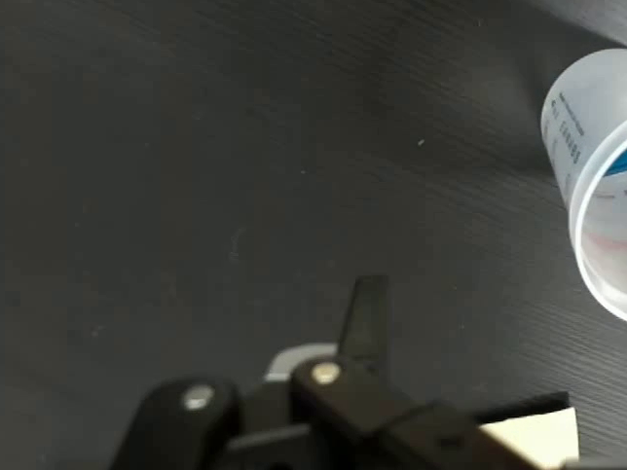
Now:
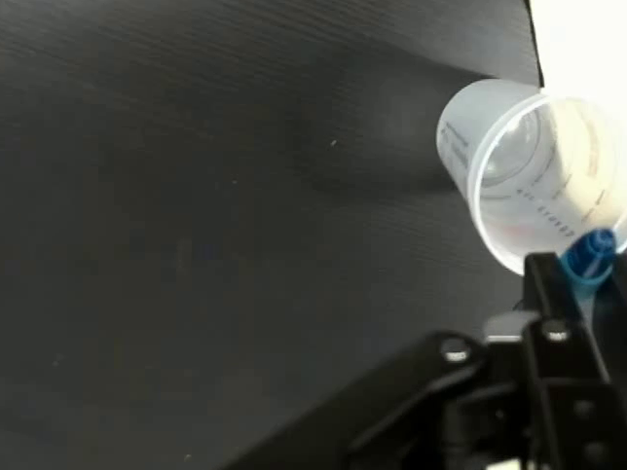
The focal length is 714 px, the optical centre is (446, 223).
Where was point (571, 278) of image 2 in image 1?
on the gripper
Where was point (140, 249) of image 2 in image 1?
[193, 230]
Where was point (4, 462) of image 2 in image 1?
[38, 420]
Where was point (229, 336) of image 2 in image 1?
[279, 331]
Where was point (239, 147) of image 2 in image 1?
[313, 134]
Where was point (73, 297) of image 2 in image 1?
[118, 270]
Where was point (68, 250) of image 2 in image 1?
[116, 221]
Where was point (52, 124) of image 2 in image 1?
[108, 84]
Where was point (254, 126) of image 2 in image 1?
[333, 113]
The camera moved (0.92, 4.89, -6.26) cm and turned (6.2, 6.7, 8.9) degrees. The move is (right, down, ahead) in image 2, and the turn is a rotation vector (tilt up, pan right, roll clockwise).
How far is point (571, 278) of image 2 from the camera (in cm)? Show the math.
Same point in image 1: it moves with the camera, so can't triangulate
Estimated depth ≈ 15.7 cm
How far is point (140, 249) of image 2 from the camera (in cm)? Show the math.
Same point in image 1: (193, 230)
Lens distortion: small
With the camera's turn undone = (193, 230) rotated by (-6.2, -6.7, -8.9) degrees = (102, 358)
Disparity in y = 358 - 249 = 109 px
Pixels from centre = 358 - 223 = 135 px
Depth = (focal length · move down - pixels from centre · move ahead) / disparity = (714 · 4.89 - 135 · (-6.26)) / 109 = (3491.46 - (-845.1)) / 109 = 4336.56 / 109 = 39.8 cm
